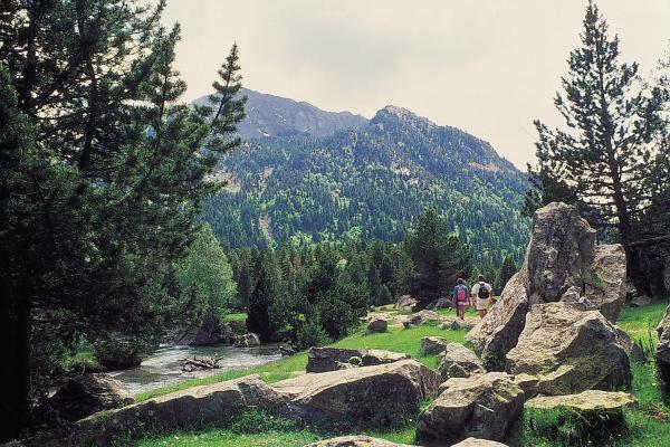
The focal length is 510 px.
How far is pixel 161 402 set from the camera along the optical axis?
14.1 m

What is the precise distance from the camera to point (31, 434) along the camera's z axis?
1517cm

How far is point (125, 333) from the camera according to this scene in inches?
663

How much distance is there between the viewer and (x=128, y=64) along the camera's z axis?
1694 centimetres

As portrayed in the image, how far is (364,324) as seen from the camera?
146 ft

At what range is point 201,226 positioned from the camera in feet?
62.6

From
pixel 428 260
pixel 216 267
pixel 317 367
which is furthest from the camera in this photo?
pixel 216 267

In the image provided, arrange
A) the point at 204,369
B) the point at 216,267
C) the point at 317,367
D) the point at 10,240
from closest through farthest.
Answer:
the point at 10,240 < the point at 317,367 < the point at 204,369 < the point at 216,267

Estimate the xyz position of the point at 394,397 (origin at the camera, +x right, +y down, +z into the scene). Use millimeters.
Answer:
(1550, 4504, 13109)

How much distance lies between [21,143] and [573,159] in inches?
1521

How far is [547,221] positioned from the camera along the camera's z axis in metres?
22.3

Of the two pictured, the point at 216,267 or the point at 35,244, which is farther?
the point at 216,267

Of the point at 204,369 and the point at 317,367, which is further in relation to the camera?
the point at 204,369

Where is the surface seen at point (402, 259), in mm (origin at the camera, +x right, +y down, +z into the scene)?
(9333, 5014, 69812)

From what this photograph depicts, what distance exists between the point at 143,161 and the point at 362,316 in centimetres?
3346

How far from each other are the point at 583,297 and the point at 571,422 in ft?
33.5

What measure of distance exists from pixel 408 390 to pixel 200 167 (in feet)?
31.2

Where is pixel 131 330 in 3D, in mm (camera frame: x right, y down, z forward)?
(-6692, 3502, 16594)

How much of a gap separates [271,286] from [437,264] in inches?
910

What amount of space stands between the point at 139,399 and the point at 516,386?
1583 cm

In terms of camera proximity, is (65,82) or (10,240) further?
(65,82)

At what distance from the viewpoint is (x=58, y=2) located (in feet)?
47.8

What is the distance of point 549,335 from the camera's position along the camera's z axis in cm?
1473
